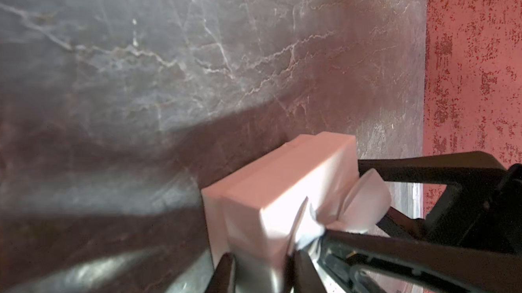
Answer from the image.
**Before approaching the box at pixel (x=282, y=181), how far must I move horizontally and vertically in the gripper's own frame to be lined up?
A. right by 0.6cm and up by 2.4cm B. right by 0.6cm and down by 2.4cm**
A. right by 0.6cm and up by 2.4cm

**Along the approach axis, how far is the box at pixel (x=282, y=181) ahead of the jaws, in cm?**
1.4cm

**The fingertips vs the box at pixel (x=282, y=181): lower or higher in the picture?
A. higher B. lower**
B. lower

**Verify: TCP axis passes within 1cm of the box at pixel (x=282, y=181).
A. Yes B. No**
B. No

